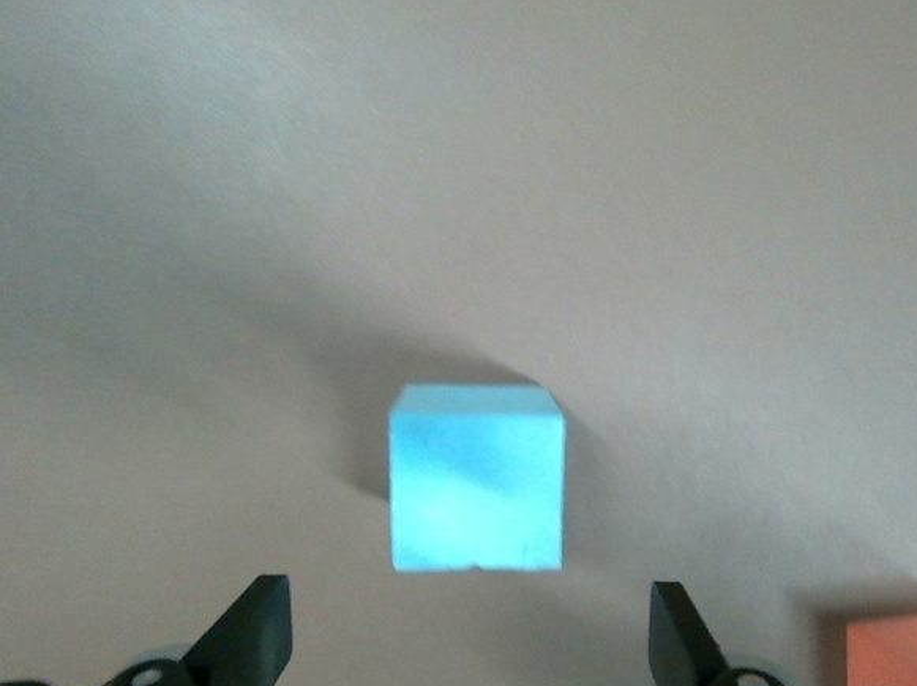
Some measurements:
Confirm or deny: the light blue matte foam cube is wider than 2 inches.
Yes.
